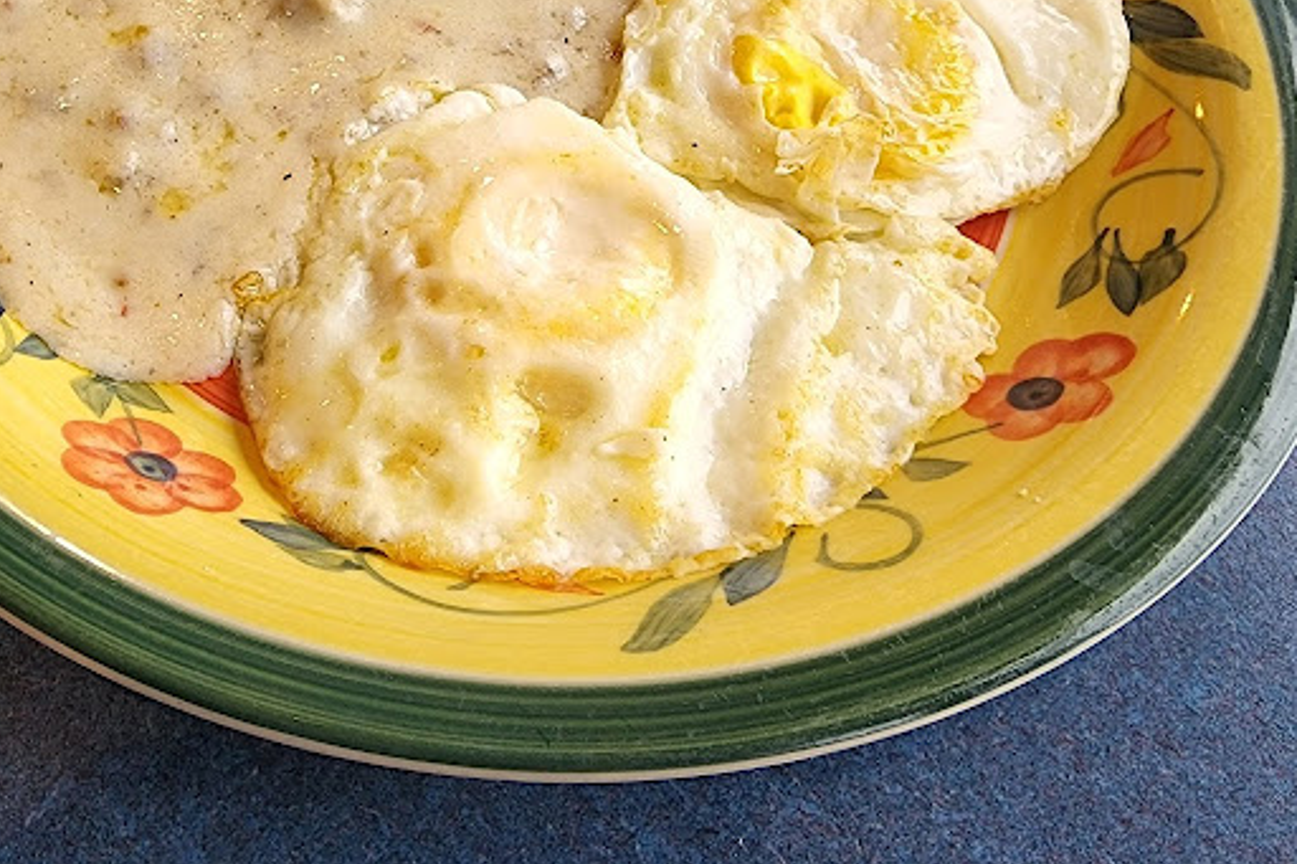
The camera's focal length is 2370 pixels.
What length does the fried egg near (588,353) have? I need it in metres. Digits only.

0.120

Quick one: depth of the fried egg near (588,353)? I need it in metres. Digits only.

0.379

